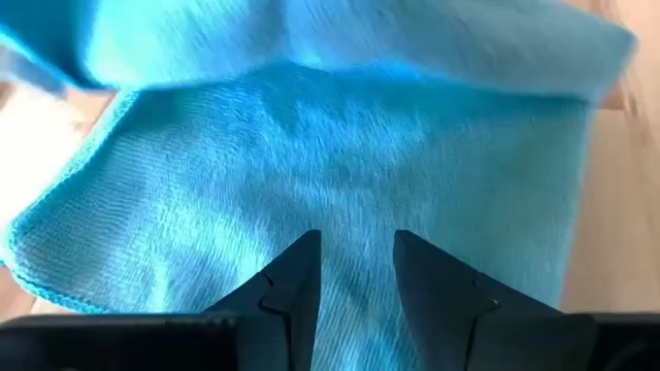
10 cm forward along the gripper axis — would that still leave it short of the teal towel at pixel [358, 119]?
no
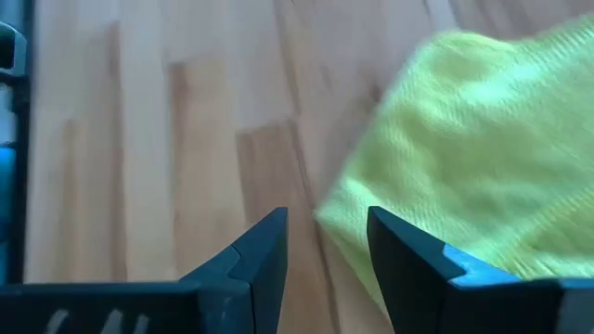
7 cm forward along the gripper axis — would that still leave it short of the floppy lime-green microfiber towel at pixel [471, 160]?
no
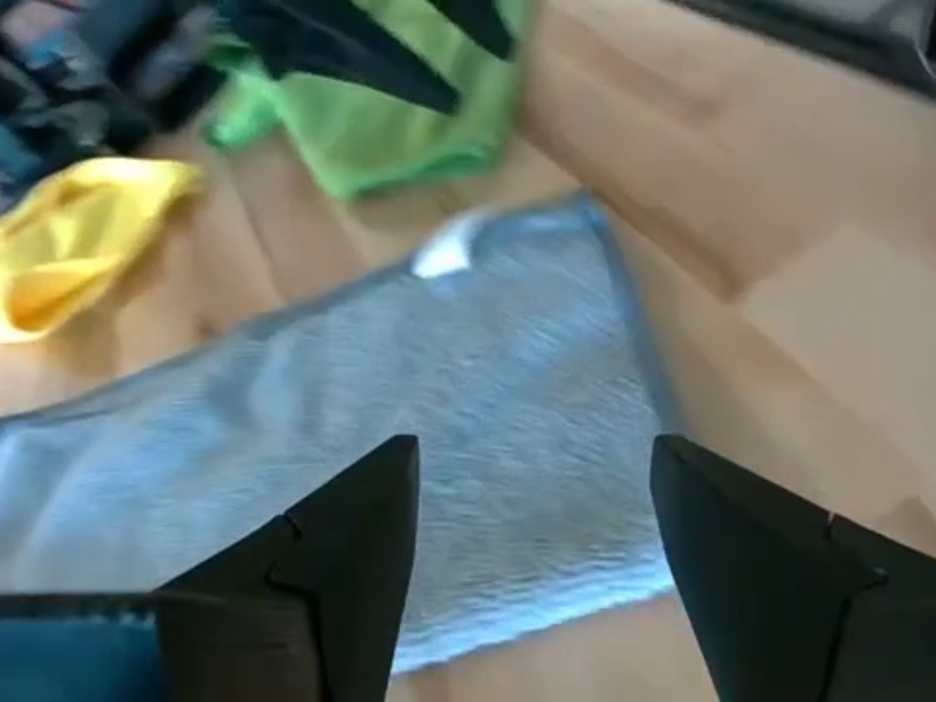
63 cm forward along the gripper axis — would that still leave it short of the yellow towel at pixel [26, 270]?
no
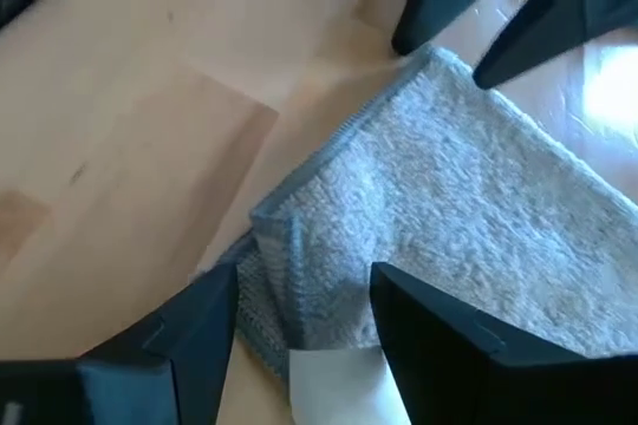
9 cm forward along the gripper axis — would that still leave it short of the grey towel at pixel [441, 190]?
no
